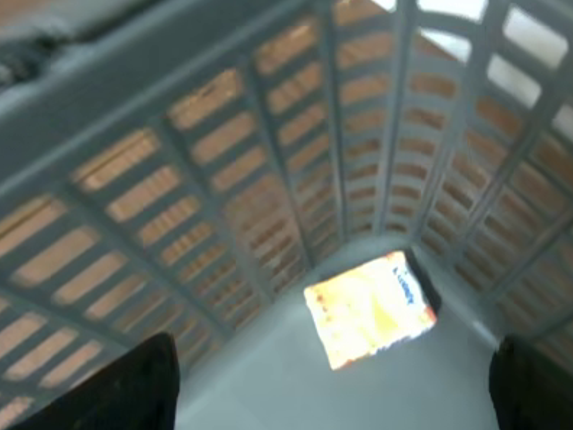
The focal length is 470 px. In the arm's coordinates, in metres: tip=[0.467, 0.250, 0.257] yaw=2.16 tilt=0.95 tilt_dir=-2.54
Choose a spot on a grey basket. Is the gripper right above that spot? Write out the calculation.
Grey basket: pixel (259, 122)
Going straight down, the gripper lands at: (331, 420)
Error right in the image: about -0.030 m
Error up in the image: about 0.103 m
Image right, in the arm's axes = (cos(yaw), sin(yaw)) = (cos(2.16), sin(2.16)) = (-0.556, 0.831)
Image up, in the arm's axes = (-sin(yaw), cos(yaw)) = (-0.831, -0.556)
Move = error right * image right + error up * image up = -0.030 * (-0.556, 0.831) + 0.103 * (-0.831, -0.556) = (-0.069, -0.082) m
New position = tip + move = (0.467, 0.250) + (-0.069, -0.082) = (0.398, 0.168) m
Distance to move = sqrt((-0.069)^2 + (-0.082)^2) = 0.107 m
Lined up (within 0.02 m)? 0.107 >= 0.02, so no
